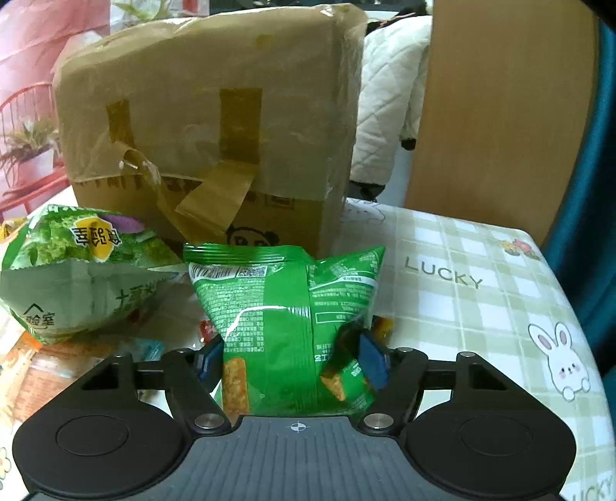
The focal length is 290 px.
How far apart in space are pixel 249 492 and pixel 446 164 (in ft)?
1.99

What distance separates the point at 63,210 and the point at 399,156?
2.713 feet

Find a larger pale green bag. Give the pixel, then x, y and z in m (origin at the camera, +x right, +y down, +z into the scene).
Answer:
(77, 278), at (-0.126, 0.006, 0.129)

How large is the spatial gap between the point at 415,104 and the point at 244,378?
2.481ft

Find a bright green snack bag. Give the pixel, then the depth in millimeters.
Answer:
(285,308), 123 millimeters

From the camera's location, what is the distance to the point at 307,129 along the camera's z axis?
16.3 centimetres

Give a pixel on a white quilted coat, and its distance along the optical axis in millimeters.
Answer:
[389, 96], 603 millimeters

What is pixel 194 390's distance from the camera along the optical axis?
6.9 cm

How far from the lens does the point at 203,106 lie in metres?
0.16

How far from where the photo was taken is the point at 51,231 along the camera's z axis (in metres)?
0.12

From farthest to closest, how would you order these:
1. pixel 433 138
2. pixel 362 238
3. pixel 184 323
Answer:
pixel 433 138 → pixel 362 238 → pixel 184 323

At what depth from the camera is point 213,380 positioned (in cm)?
10.2

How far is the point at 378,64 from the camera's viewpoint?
0.58 metres

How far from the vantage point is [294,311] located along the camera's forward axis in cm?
12.2

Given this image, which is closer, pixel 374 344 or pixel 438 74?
pixel 374 344

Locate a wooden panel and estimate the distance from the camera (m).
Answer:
[500, 115], 0.364 m

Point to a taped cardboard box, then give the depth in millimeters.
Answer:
(208, 115), 168 millimeters

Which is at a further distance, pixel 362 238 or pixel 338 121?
pixel 362 238

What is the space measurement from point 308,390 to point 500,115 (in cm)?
54.5

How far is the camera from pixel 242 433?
0.174 feet

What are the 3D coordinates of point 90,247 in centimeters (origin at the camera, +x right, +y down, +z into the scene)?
(-12.9, -1.3, 14.5)

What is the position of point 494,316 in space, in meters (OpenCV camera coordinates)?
(0.199, 0.049, 0.239)
